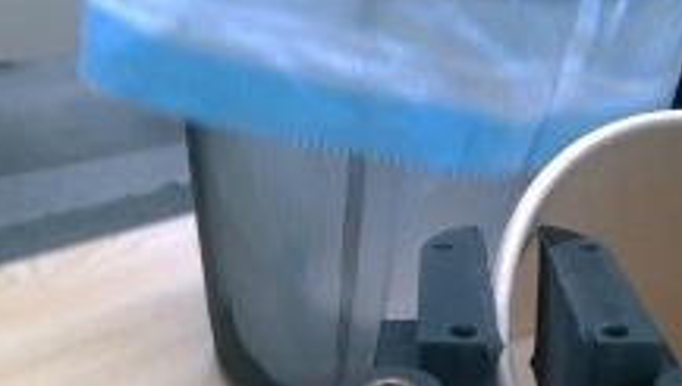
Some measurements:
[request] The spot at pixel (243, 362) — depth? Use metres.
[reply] Roughly 0.384 m.
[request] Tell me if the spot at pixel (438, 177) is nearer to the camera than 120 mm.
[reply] no
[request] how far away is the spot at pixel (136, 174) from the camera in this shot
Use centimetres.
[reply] About 180.1 cm from the camera.
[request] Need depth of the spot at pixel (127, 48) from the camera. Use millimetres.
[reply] I'd estimate 242 mm.
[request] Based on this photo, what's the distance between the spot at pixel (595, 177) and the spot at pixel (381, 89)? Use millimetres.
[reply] The distance is about 102 mm.
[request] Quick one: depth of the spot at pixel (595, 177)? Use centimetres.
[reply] Somewhere near 14.8 cm.
